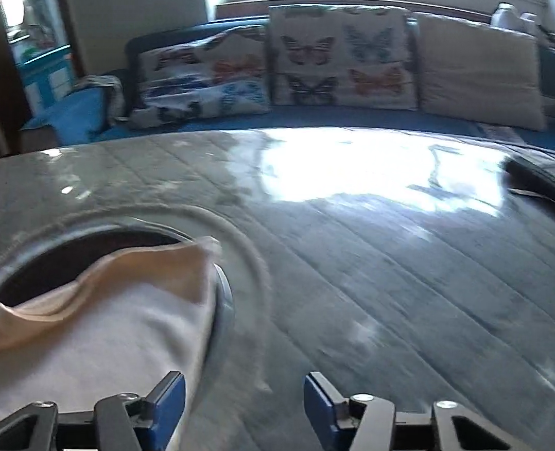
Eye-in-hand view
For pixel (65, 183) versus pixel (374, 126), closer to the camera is pixel (65, 183).
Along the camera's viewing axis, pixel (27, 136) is 1.26 m out.
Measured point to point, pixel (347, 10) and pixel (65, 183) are 1.44 m apart.
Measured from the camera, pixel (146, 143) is 0.50 m away.
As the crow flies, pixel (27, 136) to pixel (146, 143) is 1.14 m.
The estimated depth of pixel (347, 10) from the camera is 1.43 m.
